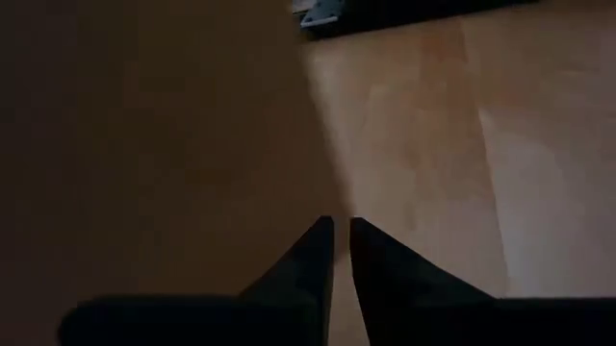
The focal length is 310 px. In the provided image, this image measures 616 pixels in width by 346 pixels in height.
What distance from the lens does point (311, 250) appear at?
0.08 m

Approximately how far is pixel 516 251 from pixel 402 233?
0.06m

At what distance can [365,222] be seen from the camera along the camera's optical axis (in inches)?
3.97

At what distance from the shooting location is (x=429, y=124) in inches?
9.61

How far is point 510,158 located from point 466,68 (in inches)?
4.75

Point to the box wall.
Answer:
(144, 144)

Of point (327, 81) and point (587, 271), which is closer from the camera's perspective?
point (587, 271)

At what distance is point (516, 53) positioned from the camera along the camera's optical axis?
0.28 m

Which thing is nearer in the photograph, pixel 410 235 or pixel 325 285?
pixel 325 285

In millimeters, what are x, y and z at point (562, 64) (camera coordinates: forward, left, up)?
(249, -204, 90)

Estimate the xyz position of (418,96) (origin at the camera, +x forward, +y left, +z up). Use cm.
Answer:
(27.4, -9.5, 7.0)

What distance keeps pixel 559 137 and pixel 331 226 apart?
0.19 m

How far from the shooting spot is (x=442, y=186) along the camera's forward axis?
0.652 feet

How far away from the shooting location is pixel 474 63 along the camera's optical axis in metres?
0.28

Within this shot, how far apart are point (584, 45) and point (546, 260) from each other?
218 millimetres

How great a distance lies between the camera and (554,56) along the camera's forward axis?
0.851 ft

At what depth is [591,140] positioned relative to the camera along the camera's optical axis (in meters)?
0.19
